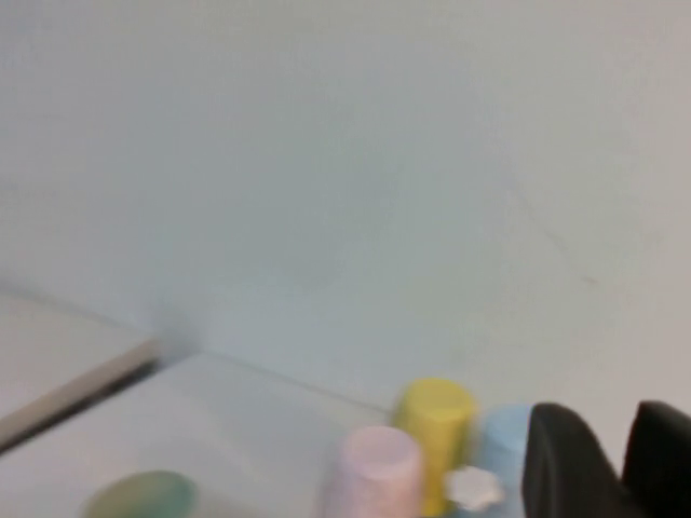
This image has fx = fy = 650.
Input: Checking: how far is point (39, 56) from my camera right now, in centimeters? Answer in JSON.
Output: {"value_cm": 84.1}
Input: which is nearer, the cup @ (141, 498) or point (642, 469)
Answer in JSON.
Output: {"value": "point (642, 469)"}
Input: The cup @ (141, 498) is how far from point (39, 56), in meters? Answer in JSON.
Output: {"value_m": 0.612}
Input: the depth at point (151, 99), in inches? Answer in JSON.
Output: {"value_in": 30.0}
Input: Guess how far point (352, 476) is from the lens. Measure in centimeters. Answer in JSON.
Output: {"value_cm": 41.9}
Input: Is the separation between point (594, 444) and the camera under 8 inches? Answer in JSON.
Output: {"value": true}
